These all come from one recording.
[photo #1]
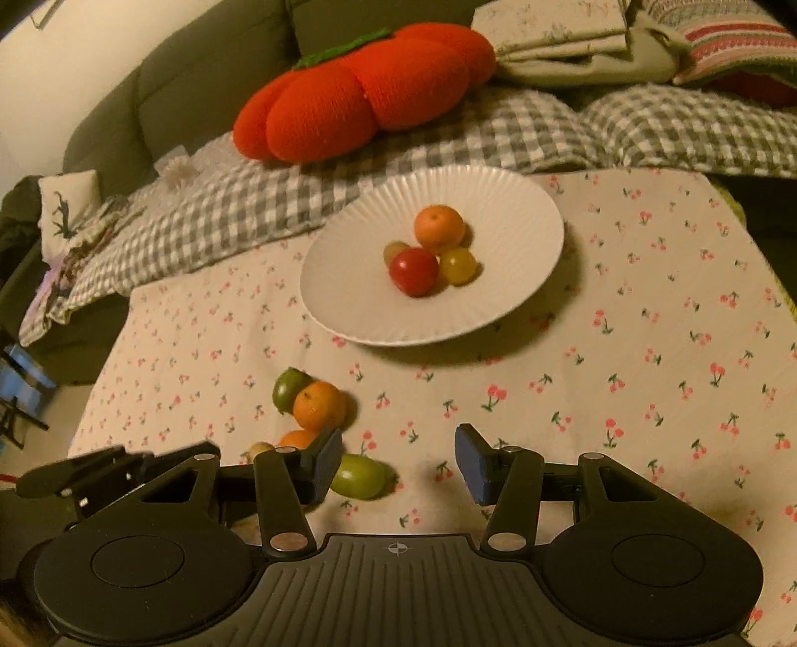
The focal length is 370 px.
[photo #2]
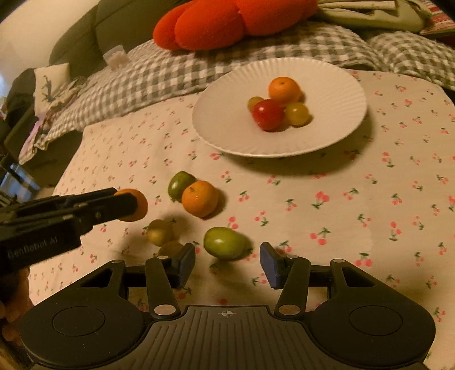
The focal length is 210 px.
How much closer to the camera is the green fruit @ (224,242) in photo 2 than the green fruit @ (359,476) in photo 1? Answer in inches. 1.3in.
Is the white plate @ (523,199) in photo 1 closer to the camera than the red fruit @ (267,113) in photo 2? Nope.
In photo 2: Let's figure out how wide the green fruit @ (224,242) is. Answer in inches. 1.4in.
